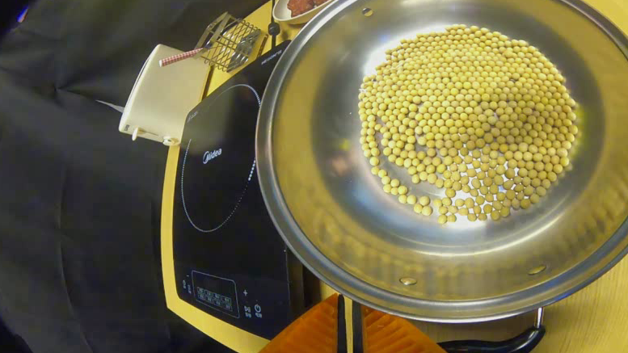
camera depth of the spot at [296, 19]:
12.6 inches
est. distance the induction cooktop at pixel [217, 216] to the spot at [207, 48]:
11.4 inches
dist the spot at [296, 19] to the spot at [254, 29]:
5.0 inches
